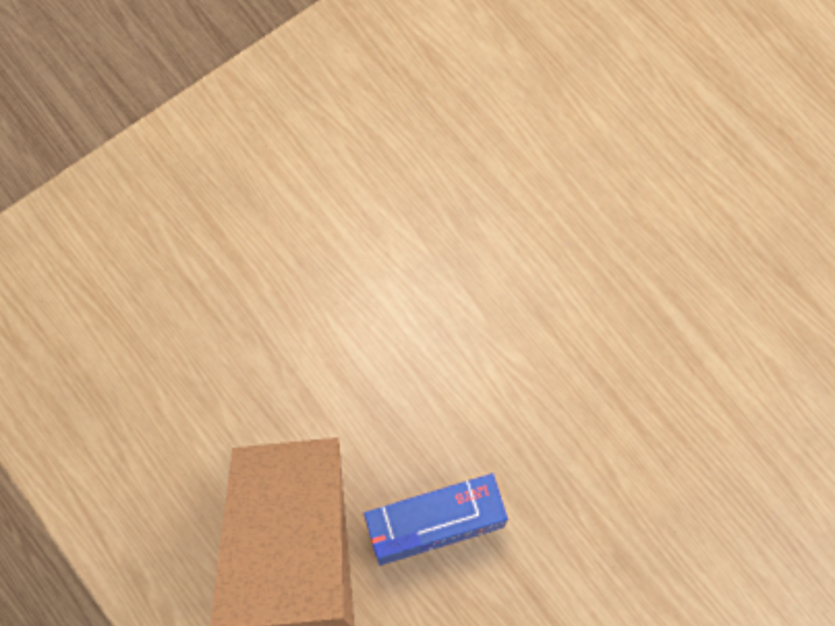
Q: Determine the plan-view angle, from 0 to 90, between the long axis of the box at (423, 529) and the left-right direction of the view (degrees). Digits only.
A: 17
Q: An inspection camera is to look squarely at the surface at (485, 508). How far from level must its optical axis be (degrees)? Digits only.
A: 90
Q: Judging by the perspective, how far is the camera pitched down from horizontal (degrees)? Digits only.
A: 70
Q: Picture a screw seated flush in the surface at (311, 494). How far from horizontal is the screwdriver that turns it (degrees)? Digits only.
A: 47
